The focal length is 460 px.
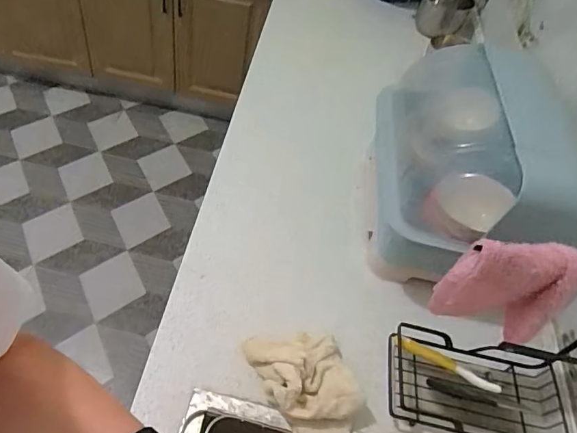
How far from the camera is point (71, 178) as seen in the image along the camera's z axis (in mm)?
1802

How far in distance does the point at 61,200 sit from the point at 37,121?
45.9 centimetres

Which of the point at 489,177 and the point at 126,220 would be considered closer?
the point at 489,177

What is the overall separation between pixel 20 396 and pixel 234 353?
1.343 feet

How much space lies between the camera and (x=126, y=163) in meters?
1.86

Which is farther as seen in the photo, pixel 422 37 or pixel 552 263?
pixel 422 37

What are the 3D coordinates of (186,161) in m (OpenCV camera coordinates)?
(-0.435, -0.228, 1.853)

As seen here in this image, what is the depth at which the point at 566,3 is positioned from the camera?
964 mm

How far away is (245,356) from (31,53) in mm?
1934

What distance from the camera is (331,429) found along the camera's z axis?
0.65 meters

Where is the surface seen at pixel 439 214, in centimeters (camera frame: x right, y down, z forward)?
(23.3, -0.4, 76.5)

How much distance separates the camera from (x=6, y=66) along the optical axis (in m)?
1.94

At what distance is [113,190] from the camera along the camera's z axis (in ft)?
5.84

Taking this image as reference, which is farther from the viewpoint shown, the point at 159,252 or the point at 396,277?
the point at 159,252

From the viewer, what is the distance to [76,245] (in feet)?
5.19

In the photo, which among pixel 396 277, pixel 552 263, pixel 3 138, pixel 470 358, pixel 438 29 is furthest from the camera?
pixel 3 138

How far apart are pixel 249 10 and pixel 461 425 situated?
1551mm

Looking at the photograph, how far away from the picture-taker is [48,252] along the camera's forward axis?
155.9cm

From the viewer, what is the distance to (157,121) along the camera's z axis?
6.839ft

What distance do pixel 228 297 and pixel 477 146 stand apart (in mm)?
466

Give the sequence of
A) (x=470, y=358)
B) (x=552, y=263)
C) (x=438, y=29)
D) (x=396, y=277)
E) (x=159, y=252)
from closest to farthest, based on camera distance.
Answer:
1. (x=552, y=263)
2. (x=470, y=358)
3. (x=396, y=277)
4. (x=438, y=29)
5. (x=159, y=252)

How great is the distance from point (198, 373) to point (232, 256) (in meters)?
0.23

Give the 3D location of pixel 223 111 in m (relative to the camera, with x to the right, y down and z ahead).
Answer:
(-0.304, -0.473, 2.013)
